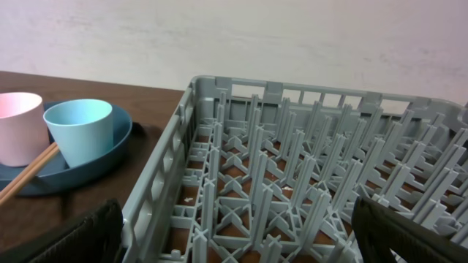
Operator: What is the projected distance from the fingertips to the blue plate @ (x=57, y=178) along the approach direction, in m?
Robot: I'd say 0.145 metres.
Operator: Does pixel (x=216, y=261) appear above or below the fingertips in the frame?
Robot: Pixel (x=216, y=261) appears below the fingertips in the frame.
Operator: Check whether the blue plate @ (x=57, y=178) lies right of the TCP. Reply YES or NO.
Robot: NO.
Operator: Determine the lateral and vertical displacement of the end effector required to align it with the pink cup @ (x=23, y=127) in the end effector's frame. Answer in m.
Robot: In gripper coordinates, pointing the fingers straight at the pink cup @ (x=23, y=127) calls for a shift of 0.258 metres to the left and 0.046 metres down.
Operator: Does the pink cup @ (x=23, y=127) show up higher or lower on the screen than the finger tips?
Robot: In the picture, the pink cup @ (x=23, y=127) appears higher than the finger tips.
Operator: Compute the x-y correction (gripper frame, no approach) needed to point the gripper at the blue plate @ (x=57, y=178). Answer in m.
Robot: Move the gripper 0.198 metres to the left and 0.088 metres down.
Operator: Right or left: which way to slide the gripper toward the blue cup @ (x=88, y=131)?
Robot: Left for the blue cup @ (x=88, y=131).
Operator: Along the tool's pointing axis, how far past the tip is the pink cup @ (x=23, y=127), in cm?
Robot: The pink cup @ (x=23, y=127): 19.1 centimetres.
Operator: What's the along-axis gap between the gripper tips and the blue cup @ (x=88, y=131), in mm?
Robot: 183 millimetres in the pointing direction.
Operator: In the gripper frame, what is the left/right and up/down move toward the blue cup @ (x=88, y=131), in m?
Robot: In the tool frame, pointing the fingers straight at the blue cup @ (x=88, y=131) calls for a shift of 0.172 metres to the left and 0.047 metres down.
